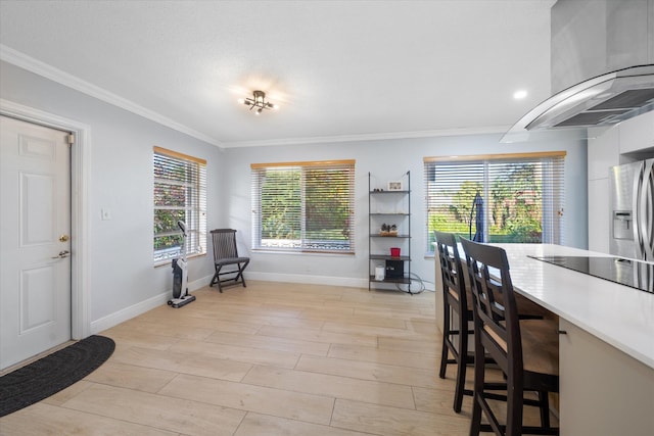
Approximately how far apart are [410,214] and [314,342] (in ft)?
7.83

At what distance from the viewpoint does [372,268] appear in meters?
4.08

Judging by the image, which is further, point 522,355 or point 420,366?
point 420,366

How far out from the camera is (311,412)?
1540mm

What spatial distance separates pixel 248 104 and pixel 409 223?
2678mm

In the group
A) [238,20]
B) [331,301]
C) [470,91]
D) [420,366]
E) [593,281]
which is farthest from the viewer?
[331,301]

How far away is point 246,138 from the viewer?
166 inches

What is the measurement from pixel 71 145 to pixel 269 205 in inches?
100

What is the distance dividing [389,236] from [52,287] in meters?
3.83

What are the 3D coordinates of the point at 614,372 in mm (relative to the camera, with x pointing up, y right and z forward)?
(-427, 796, 693)

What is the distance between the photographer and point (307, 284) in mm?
4227

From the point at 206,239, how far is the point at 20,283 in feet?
7.32

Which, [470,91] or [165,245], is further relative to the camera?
[165,245]

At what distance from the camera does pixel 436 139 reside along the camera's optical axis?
12.5ft

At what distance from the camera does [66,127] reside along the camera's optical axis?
7.56ft

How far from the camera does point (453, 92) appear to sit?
102 inches

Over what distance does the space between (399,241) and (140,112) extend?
3.87 meters

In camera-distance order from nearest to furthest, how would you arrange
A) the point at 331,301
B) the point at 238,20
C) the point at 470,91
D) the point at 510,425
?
the point at 510,425 → the point at 238,20 → the point at 470,91 → the point at 331,301

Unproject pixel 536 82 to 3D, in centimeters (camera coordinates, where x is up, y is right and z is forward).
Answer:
(128, 198, 237)

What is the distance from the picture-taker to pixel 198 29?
1.71 m

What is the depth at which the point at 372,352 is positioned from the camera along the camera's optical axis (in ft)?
7.18

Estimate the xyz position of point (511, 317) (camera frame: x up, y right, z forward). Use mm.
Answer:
(-380, 708, 962)
